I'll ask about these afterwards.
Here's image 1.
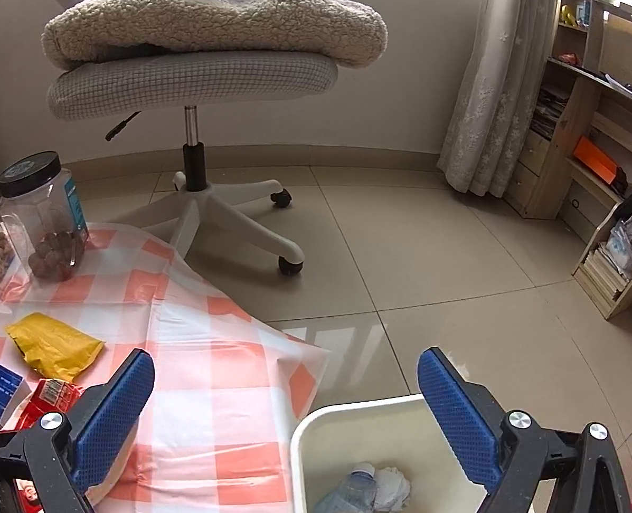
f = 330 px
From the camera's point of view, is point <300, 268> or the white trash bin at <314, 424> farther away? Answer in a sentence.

The more distant is point <300, 268>.

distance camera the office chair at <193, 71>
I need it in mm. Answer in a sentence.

The office chair at <193, 71> sits about 357 mm away.

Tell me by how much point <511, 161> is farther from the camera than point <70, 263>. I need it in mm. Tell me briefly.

Looks like 786 mm.

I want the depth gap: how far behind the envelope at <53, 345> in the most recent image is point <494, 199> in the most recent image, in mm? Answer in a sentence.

I'd say 1073 mm.

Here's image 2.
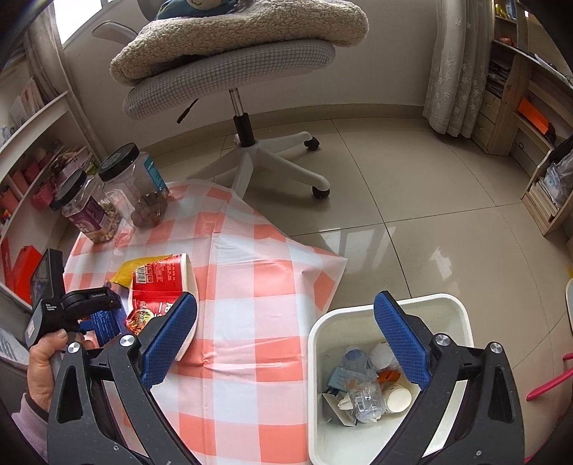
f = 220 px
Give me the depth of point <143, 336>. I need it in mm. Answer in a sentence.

That's 71 mm.

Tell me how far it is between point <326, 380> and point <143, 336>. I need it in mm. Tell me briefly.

Looks like 449 mm.

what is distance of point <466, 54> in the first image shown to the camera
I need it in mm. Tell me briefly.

About 1089 mm.

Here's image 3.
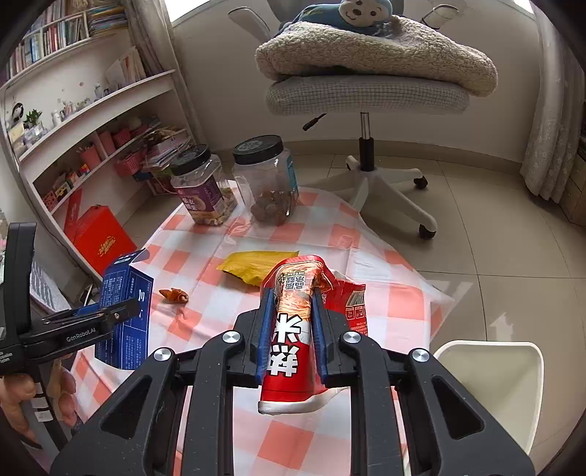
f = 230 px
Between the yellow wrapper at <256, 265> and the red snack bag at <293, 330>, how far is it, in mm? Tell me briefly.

273 mm

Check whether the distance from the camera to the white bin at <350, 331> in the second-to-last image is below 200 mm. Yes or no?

No

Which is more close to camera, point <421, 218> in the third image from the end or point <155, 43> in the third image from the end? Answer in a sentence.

The closer one is point <155, 43> in the third image from the end.

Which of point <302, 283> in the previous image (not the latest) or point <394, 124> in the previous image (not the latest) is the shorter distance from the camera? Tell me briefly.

Point <302, 283> in the previous image (not the latest), it seems.

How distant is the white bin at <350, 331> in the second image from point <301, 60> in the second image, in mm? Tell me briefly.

Best guess: 476 mm.

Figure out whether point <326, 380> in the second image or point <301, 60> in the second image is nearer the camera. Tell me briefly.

point <301, 60> in the second image

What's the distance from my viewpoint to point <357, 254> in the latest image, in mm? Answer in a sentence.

That's 356 mm.

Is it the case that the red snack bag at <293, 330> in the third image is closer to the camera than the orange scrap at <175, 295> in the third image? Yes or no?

Yes

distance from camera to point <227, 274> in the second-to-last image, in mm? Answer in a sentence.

That's 308 mm.

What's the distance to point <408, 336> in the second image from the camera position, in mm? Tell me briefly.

About 73 mm from the camera.

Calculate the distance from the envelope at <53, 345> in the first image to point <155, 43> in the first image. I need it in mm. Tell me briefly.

approx 410 mm

